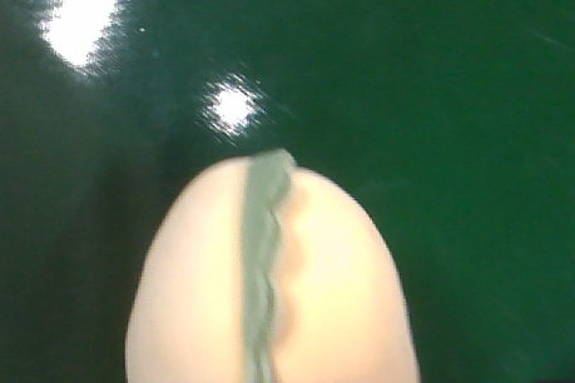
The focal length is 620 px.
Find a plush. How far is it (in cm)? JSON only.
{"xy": [323, 358], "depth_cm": 13.4}
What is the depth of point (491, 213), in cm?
21.5
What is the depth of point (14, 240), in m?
0.20
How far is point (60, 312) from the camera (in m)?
0.20
